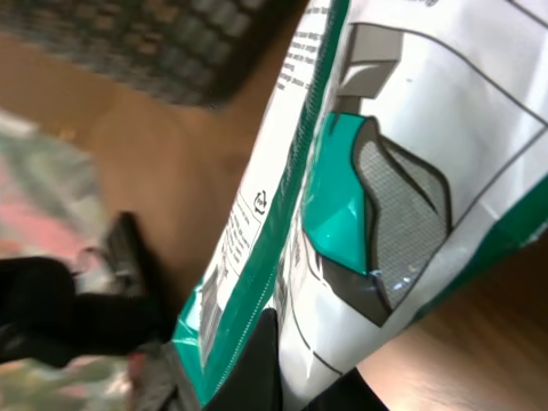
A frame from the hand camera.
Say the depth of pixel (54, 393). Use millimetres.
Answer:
323
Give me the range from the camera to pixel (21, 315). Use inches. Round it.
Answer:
12
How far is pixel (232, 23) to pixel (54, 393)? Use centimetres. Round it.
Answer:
40
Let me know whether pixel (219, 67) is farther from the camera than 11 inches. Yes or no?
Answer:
Yes
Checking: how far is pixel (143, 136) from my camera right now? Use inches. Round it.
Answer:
25
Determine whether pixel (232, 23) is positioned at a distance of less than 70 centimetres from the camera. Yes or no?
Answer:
Yes
